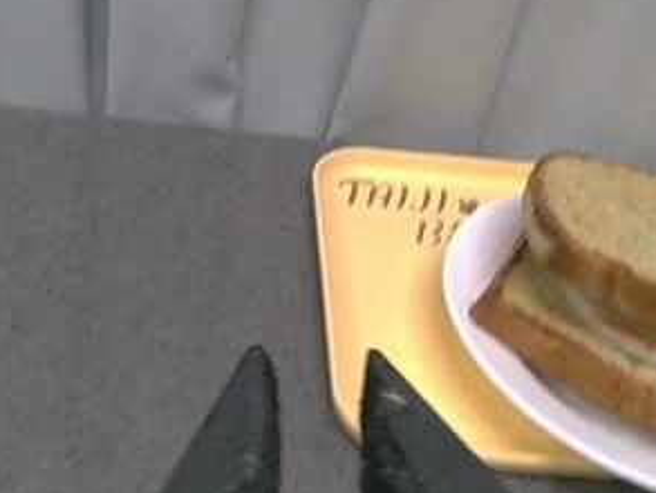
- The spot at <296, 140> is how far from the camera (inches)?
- About 22.7 inches
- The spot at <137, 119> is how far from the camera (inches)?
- About 22.1 inches
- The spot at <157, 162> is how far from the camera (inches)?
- About 20.9 inches
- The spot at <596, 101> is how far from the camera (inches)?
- About 22.5 inches
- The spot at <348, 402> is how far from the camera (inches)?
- About 15.5 inches
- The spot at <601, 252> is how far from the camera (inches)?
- About 14.8 inches
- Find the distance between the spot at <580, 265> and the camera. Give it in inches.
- About 15.0 inches
